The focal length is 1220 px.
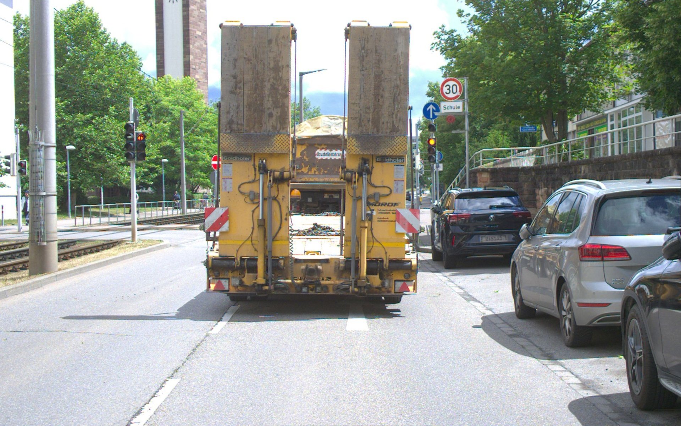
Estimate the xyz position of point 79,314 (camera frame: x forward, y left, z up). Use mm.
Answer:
(14836, 3156, -1283)

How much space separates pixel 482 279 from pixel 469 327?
7.07 m

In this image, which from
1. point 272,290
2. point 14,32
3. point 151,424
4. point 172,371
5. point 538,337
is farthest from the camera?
point 14,32

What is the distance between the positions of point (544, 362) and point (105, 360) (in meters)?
3.97

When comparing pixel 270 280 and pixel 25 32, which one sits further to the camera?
pixel 25 32

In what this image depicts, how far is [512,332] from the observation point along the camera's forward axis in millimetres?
13264

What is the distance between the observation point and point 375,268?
46.7 ft

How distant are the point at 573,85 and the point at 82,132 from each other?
47934 millimetres

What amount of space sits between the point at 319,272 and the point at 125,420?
21.6 feet

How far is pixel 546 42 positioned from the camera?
32.2 meters

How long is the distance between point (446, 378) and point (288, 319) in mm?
4475

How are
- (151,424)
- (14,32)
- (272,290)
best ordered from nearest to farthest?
(151,424) → (272,290) → (14,32)

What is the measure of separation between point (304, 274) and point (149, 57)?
65523 millimetres

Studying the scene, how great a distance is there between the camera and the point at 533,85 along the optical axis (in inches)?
1360

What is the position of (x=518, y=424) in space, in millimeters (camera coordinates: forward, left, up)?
(8008, -1188, -1412)

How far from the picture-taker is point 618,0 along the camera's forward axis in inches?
1308

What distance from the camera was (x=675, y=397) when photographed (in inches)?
289

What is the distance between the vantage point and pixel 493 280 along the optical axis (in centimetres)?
2058

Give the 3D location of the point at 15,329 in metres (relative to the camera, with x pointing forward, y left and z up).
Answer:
(13.29, 3.53, -1.32)

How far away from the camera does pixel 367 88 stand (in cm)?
1419

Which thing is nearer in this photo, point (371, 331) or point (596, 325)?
point (596, 325)

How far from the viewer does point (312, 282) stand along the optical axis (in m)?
14.5

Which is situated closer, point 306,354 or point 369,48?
point 306,354
